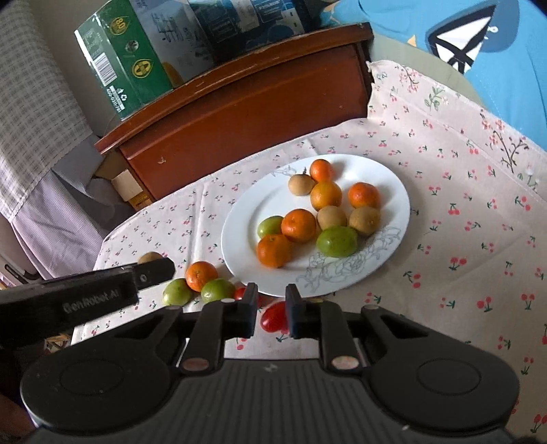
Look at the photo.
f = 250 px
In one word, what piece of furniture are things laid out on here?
Table

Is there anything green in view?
Yes, including a green box.

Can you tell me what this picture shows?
A black robot gripper reaches toward small, round, fruit-like items, many on a white plate and a few beside it, on a flower-patterned cloth.

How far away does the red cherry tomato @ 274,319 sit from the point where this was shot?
The distance from the camera to the red cherry tomato @ 274,319 is 18 cm.

